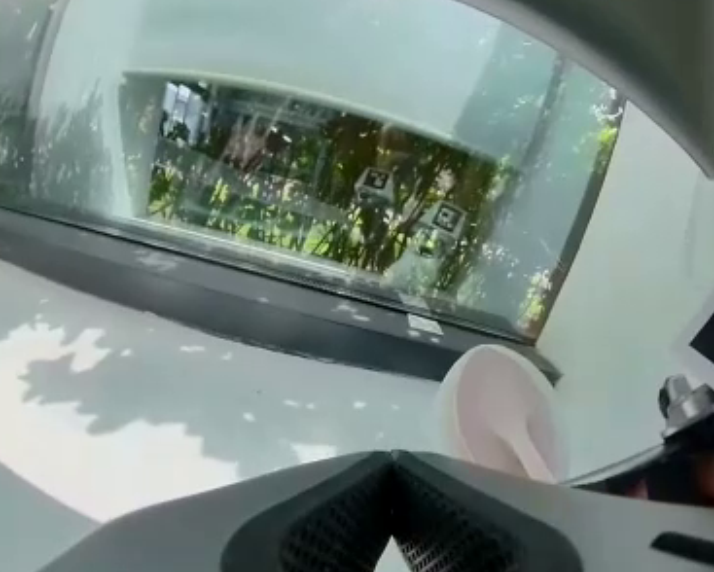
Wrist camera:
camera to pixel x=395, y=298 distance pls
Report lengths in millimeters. approx. 412 millimeters
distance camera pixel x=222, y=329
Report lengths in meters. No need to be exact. approx. 0.29 meters
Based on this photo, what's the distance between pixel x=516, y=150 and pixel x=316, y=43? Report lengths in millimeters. approx. 413 millimeters
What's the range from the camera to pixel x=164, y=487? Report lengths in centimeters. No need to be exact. approx. 13 centimeters
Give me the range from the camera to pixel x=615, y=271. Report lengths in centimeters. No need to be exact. approx. 28 centimeters
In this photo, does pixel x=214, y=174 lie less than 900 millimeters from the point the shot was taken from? yep
